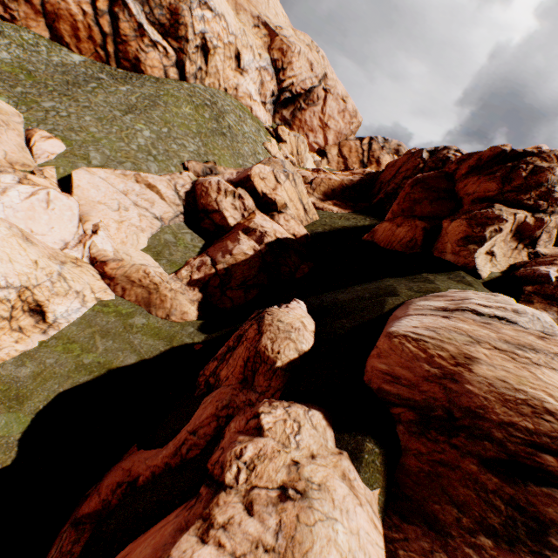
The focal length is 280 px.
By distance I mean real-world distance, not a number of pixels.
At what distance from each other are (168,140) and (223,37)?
2557cm

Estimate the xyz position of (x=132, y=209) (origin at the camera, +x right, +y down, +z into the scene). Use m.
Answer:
(-12.05, -5.72, 23.02)

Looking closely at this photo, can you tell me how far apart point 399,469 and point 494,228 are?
46.1 feet

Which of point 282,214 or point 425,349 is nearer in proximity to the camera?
point 425,349

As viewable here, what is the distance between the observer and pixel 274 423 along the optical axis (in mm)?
5832

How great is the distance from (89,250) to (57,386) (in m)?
9.03

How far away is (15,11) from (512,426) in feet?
182

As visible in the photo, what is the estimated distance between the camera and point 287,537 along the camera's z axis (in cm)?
396

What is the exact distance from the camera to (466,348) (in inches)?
255

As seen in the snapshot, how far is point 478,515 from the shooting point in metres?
4.31

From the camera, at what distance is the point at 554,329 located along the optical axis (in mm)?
8062

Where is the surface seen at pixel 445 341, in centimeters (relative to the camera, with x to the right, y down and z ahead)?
(401, 151, 674)

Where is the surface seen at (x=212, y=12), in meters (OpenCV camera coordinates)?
(-9.78, -39.05, 40.91)

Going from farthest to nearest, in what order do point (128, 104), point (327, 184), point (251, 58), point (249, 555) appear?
point (251, 58) → point (327, 184) → point (128, 104) → point (249, 555)

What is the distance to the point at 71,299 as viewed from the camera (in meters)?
15.6

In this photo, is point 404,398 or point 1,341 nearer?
point 404,398

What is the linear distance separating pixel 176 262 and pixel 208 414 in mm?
15883

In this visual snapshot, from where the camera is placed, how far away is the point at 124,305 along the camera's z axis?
17.3 m

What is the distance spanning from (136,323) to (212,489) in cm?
1401

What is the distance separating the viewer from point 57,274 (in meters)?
15.1

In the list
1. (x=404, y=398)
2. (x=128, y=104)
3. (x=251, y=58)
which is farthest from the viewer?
(x=251, y=58)

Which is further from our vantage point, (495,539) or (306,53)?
(306,53)

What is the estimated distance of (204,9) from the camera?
39.8 metres
